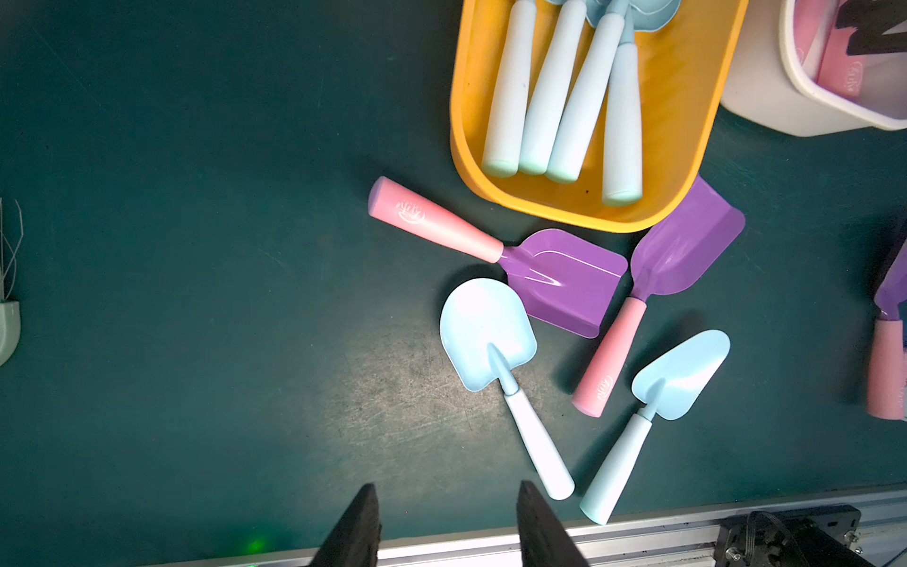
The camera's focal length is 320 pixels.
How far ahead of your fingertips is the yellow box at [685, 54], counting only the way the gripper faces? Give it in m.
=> 0.198 m
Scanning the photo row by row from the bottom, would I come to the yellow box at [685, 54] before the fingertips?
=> no
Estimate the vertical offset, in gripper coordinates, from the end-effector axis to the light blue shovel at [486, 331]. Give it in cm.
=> 5.4 cm down
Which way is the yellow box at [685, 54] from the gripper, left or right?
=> right
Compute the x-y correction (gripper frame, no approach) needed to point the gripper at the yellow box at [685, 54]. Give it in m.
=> 0.159 m to the right, 0.129 m up
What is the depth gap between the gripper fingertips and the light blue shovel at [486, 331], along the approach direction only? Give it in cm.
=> 16.1 cm
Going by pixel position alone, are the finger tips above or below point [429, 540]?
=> above
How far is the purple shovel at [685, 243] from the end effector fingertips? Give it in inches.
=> 11.6 in
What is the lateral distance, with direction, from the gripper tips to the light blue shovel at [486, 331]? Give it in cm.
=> 3.1 cm to the right
